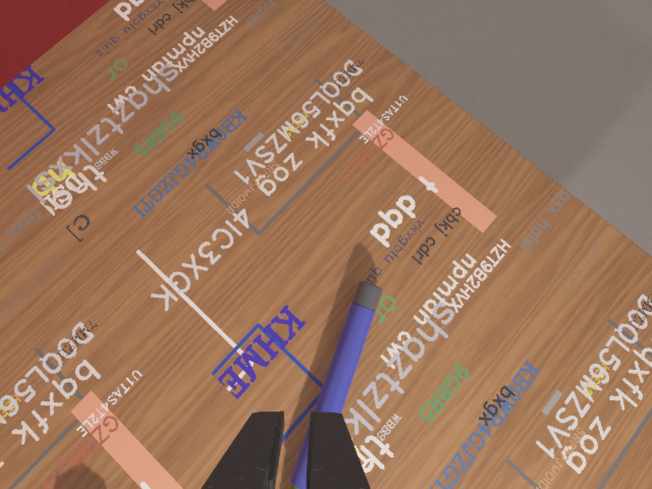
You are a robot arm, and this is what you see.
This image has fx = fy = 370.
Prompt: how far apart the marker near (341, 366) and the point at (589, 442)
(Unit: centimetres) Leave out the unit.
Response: 15.2

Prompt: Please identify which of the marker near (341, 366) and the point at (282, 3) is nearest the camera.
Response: marker near (341, 366)

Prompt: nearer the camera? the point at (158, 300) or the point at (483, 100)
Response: point at (158, 300)

